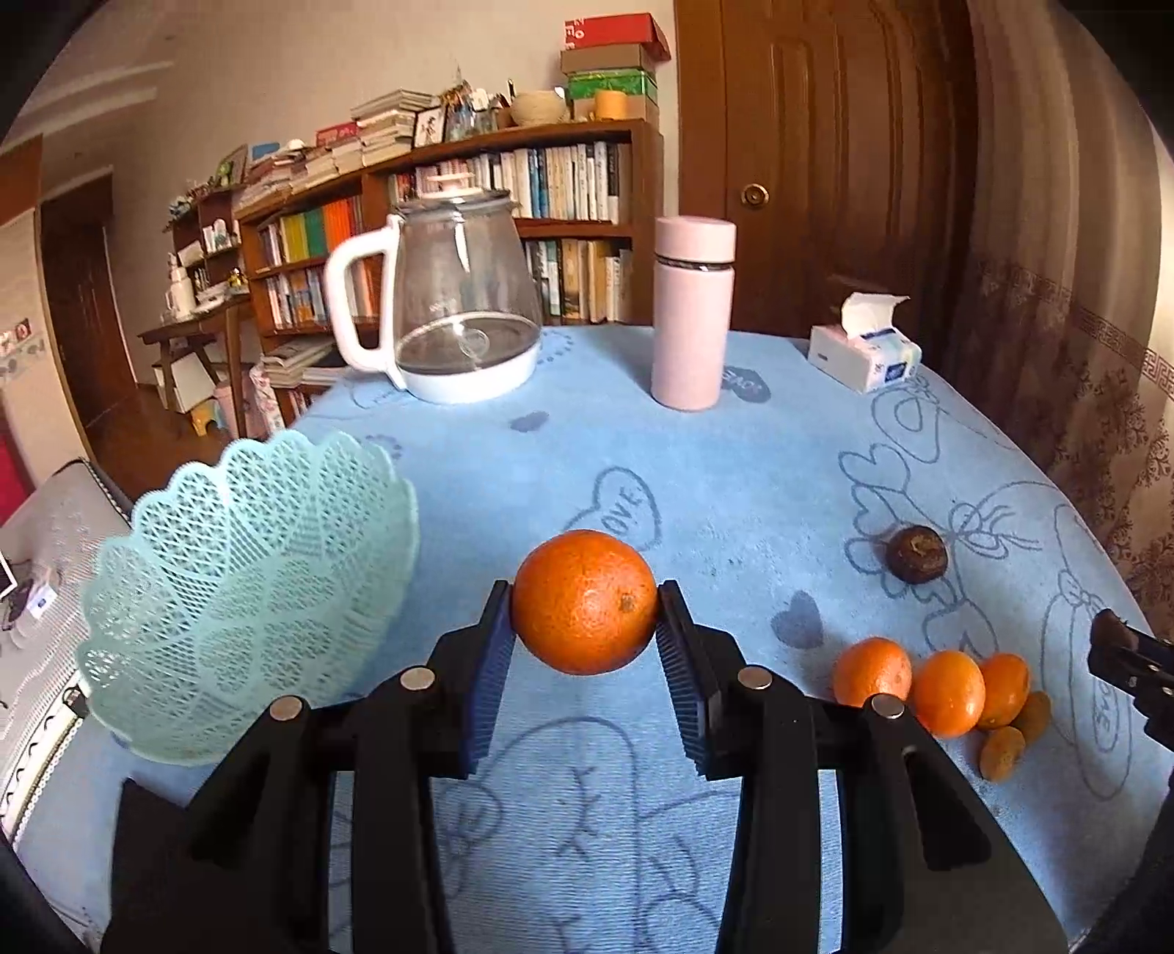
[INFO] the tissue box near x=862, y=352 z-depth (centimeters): 39.5
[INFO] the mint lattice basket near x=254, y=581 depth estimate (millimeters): 213
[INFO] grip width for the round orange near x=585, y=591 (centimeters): 3.6
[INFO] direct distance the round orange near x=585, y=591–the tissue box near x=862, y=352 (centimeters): 44.4
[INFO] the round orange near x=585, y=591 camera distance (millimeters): 102
